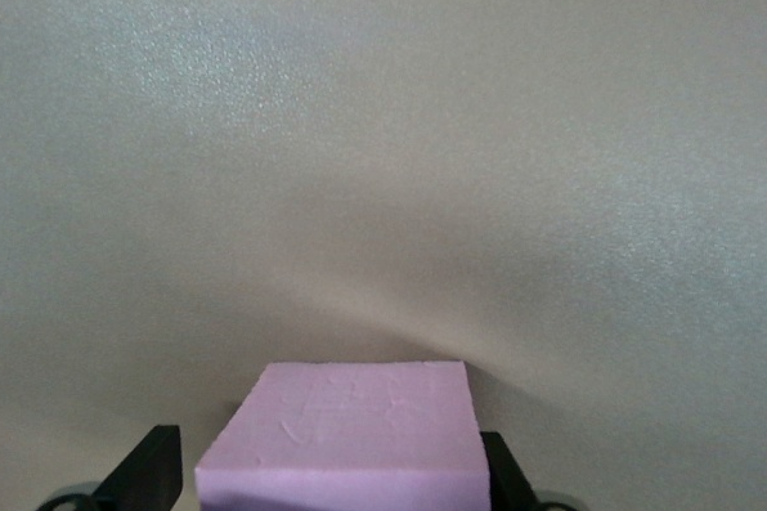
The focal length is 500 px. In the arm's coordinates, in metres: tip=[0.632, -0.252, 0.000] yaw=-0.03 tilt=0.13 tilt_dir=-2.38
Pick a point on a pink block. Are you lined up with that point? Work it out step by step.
Pink block: pixel (345, 466)
Going straight down, the gripper lands at: (330, 445)
Error right in the picture ≈ 0.013 m
Error up in the picture ≈ 0.031 m (measured parallel to the ground, though from here the point appears below the landing spot)
Picture right, in the arm's axes = (cos(yaw), sin(yaw)) = (cos(-0.03), sin(-0.03)) = (1.000, -0.030)
Picture up, in the arm's axes = (-sin(yaw), cos(yaw)) = (0.030, 1.000)
Move = error right × picture right + error up × picture up = 0.013 × (1.000, -0.030) + 0.031 × (0.030, 1.000) = (0.014, 0.031) m
Target = tip + move = (0.632, -0.252) + (0.014, 0.031) = (0.646, -0.221) m
Length of the move = √(0.014² + 0.031²) = 0.034 m
Lined up (within 0.02 m)? 0.034 ≥ 0.02, so no
